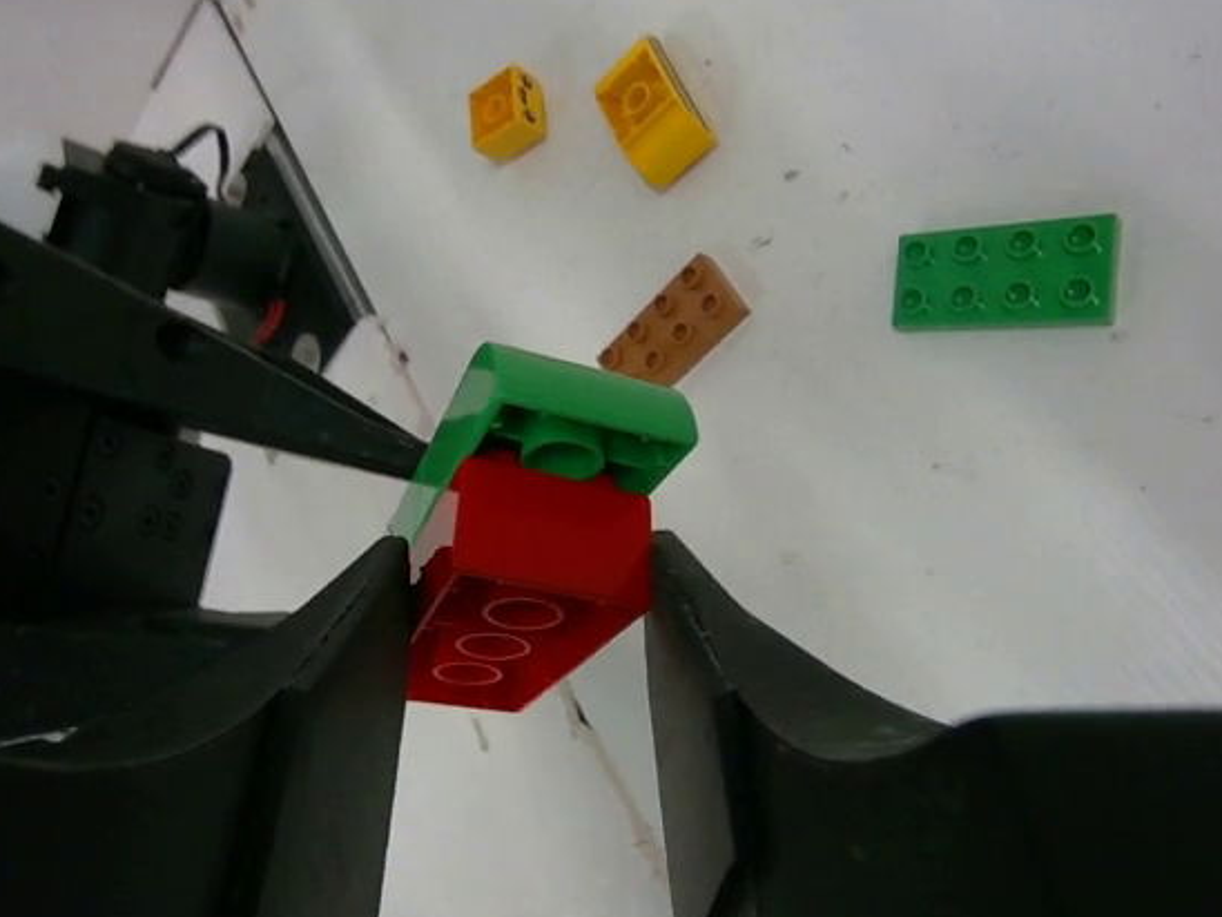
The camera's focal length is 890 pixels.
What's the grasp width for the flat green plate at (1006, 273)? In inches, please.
1.2 inches
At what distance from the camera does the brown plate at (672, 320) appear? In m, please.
0.352 meters
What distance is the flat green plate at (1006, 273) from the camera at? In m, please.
0.269 meters
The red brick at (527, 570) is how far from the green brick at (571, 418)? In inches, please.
0.9 inches
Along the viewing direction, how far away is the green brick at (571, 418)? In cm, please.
12.9 centimeters
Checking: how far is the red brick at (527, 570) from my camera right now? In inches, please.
5.2 inches
